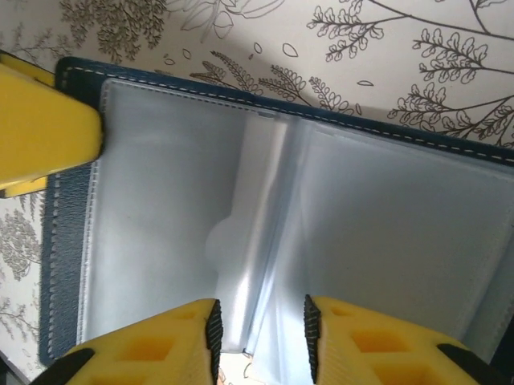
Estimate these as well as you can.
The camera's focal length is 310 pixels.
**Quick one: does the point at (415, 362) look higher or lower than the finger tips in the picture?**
The point at (415, 362) is lower in the picture.

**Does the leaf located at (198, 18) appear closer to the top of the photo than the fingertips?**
Yes.

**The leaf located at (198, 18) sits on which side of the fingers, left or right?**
Should be left.

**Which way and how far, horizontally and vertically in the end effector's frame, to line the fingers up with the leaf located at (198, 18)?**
It's 25 mm left and 82 mm up in the gripper's frame.

